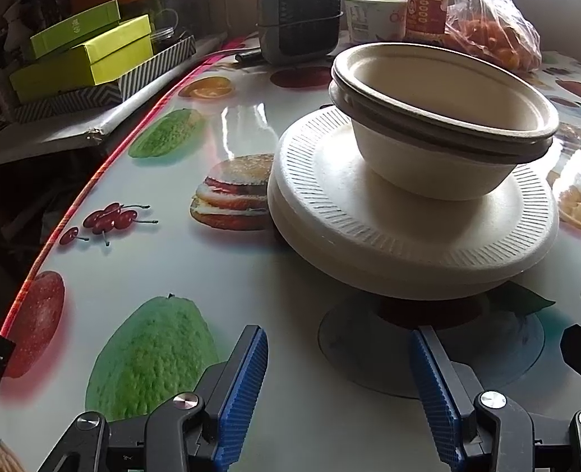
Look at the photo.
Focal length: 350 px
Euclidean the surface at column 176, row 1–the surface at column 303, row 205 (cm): 63.7
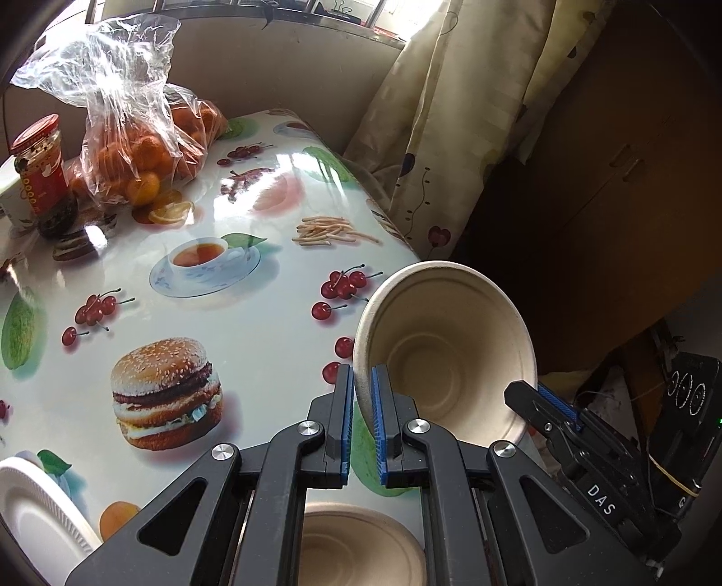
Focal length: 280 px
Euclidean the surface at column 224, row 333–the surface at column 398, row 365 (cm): 13.8
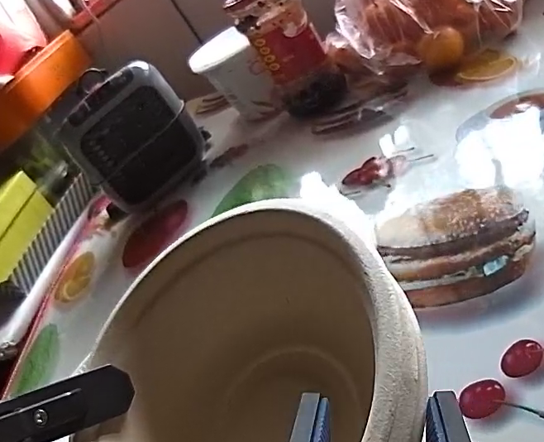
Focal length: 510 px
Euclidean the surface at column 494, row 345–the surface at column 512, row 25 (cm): 31.4
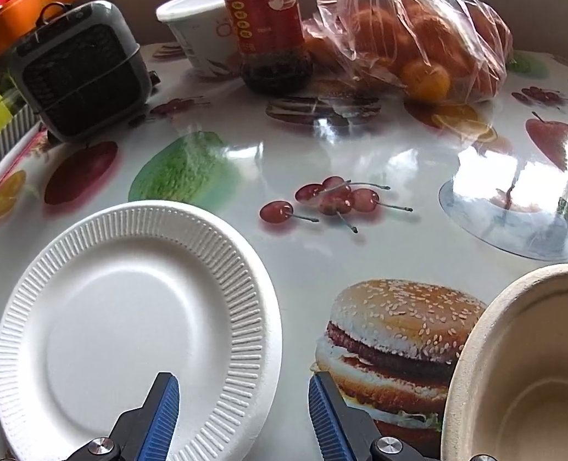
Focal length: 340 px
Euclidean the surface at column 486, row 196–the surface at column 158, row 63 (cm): 41.8
